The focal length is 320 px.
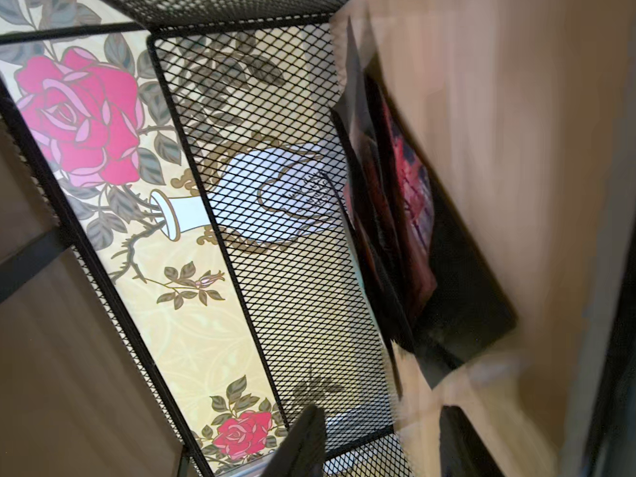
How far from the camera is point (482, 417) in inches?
4.35

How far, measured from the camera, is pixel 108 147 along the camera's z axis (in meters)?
0.40

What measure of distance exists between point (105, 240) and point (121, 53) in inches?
7.94

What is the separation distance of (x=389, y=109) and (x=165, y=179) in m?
0.36

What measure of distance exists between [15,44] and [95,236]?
18.7 centimetres

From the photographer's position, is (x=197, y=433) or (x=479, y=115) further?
(x=197, y=433)

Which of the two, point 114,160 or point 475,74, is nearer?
point 475,74

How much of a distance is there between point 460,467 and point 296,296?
47.9cm

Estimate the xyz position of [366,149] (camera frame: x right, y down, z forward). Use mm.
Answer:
(21, -33, 127)

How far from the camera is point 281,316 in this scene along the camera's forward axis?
1.808 ft

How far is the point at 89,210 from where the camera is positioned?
1.392 feet

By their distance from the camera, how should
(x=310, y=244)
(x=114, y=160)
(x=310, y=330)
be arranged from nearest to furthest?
1. (x=114, y=160)
2. (x=310, y=244)
3. (x=310, y=330)

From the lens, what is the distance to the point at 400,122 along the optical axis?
0.379 ft

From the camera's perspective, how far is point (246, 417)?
2.121 ft

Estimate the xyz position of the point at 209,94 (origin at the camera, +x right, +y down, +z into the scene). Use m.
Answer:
(-0.116, -0.150, 0.388)

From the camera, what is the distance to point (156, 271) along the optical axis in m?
0.48

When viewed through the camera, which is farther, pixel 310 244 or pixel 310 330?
pixel 310 330

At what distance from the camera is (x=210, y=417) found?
0.62 meters

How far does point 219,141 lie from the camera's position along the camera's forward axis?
413 millimetres

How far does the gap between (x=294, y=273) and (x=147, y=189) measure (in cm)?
21.5

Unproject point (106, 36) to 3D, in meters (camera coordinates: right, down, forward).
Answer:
(-0.196, -0.180, 0.352)

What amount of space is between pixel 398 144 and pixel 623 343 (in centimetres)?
8.4

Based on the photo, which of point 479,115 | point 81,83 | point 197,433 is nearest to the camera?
point 479,115
